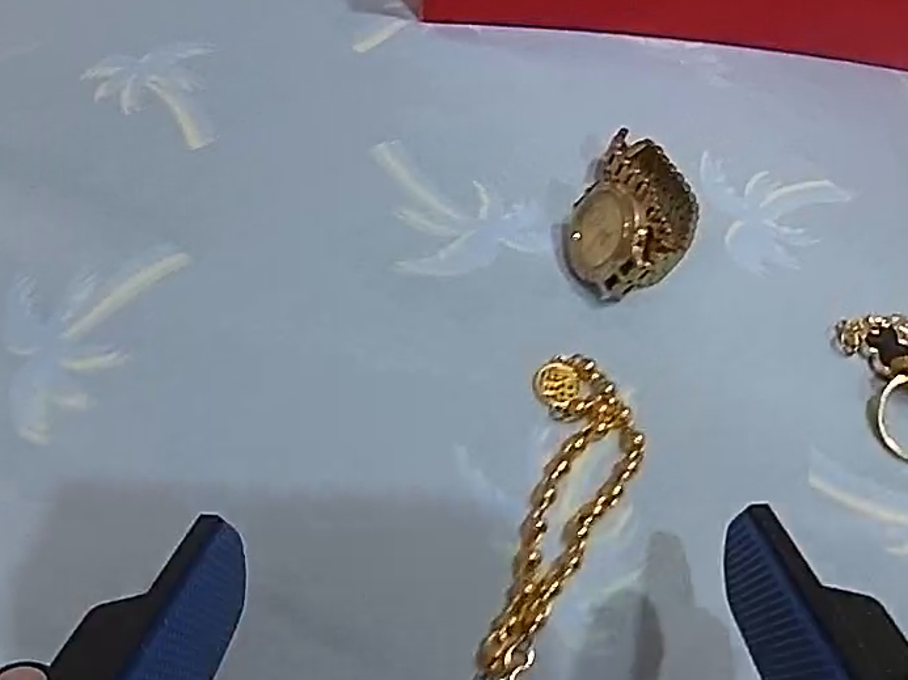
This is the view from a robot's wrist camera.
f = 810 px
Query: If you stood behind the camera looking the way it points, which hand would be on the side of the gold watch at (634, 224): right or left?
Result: right
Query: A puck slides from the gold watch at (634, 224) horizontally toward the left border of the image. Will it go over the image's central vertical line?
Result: yes
